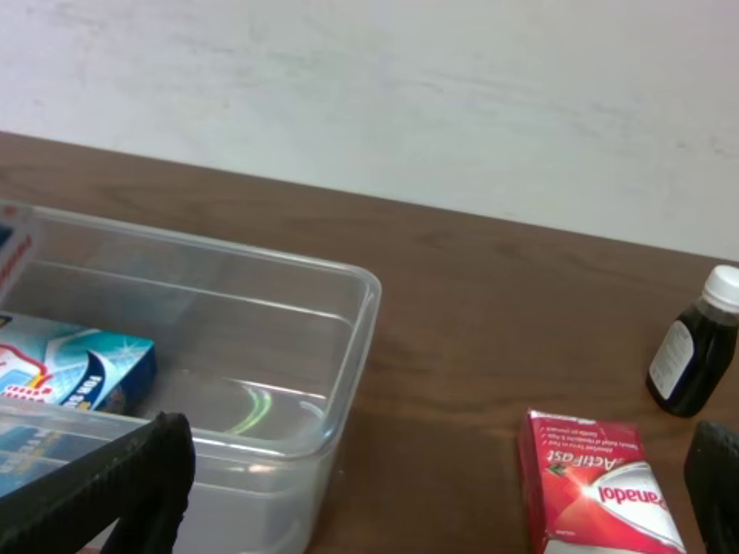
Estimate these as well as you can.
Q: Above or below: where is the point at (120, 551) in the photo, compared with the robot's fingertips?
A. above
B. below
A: B. below
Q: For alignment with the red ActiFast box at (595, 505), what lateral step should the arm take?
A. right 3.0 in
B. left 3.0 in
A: A. right 3.0 in
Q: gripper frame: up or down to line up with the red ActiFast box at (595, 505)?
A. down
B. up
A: A. down
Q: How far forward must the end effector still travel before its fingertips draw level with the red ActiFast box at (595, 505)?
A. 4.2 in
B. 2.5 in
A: A. 4.2 in
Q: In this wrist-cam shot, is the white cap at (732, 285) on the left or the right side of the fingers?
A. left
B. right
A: B. right
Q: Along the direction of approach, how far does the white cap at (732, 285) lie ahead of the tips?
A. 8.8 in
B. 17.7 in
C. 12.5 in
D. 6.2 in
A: A. 8.8 in
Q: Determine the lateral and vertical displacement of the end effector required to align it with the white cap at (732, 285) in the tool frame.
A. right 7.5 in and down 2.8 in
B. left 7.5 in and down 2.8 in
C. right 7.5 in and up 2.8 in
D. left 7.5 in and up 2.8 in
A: A. right 7.5 in and down 2.8 in
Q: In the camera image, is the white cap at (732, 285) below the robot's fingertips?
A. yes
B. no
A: B. no
